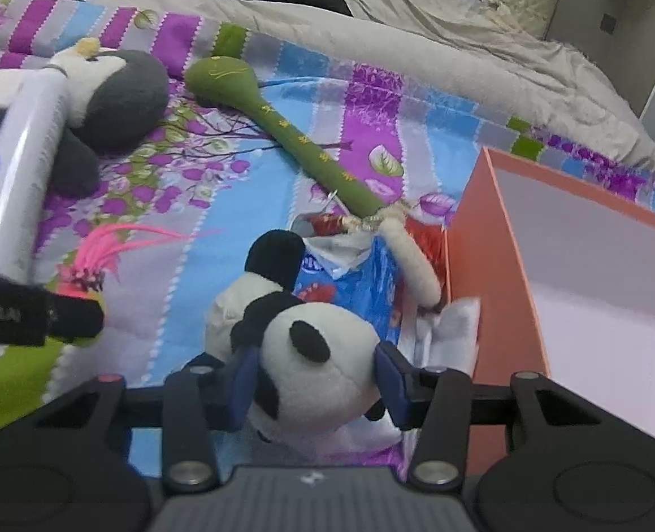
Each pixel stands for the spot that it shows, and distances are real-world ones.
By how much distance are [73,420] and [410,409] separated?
81 millimetres

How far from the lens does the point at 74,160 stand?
333 millimetres

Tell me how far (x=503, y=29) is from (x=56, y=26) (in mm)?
1042

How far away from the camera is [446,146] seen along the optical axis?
0.541 m

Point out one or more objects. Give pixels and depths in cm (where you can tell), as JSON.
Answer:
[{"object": "orange box", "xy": [494, 253], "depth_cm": 23.5}, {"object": "small panda plush", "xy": [308, 354], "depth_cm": 13.7}, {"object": "blue wrapper", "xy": [376, 287]}, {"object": "red packet", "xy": [426, 241]}]

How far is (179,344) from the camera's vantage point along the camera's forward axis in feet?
0.873

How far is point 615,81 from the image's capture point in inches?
61.86

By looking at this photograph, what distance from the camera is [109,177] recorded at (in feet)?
1.212

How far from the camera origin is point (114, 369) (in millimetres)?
240

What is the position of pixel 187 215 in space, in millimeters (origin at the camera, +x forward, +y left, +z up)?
(350, 122, 44)

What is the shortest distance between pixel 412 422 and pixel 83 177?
36.7 cm

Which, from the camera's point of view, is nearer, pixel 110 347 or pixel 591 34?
pixel 110 347

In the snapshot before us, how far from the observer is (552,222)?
0.337m

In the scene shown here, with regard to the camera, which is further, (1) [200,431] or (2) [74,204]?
(2) [74,204]

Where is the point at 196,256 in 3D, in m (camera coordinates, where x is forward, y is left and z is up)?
(0.317, 0.102, 0.008)

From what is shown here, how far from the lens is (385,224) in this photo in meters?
0.263

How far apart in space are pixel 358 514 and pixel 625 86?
2229mm
